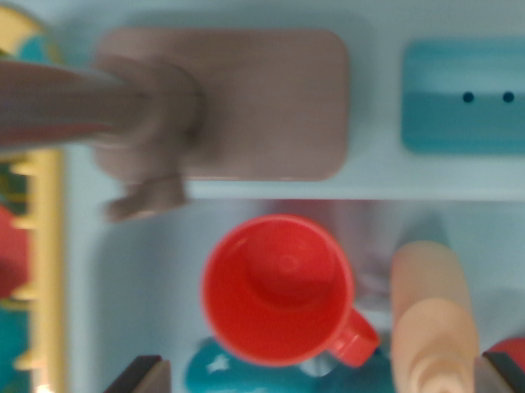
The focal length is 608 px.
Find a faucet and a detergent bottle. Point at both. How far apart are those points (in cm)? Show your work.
Faucet: at (70, 103), depth ≈ 12.2 cm
Detergent bottle: at (432, 317), depth ≈ 19.8 cm
Offset in the image plane ≈ 10.6 cm
Depth offset = 19.8 - 12.2 = 7.6 cm
Distance = √(offset in the image plane² + depth offset²) = √(10.6² + 7.6²) = 13.0 cm
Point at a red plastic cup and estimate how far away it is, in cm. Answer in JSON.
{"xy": [278, 288], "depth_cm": 27.4}
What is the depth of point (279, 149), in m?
0.20
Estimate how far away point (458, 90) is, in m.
0.25
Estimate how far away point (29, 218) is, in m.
0.21
